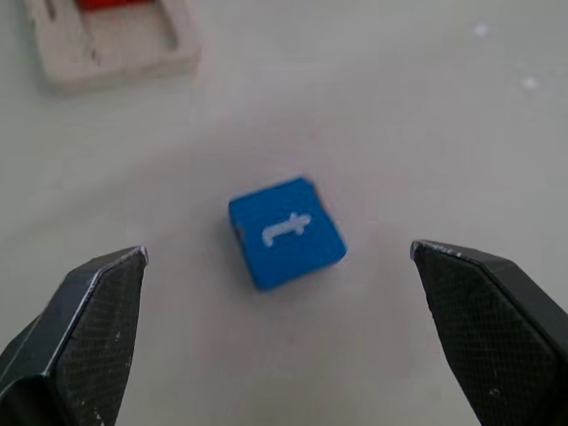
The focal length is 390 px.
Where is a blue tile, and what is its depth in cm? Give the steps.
Pixel: (288, 236)
Endpoints: (268, 188), (304, 274)
Apparent size = √((304 − 268)² + (274 − 188)²) = 93 px
True size ≈ 3.1 cm
Depth = focal length × true size / apparent size = 390 × 3.1 / 93 = 13.0 cm
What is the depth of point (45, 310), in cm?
6.6
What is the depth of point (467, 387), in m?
0.079
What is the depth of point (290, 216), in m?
0.126
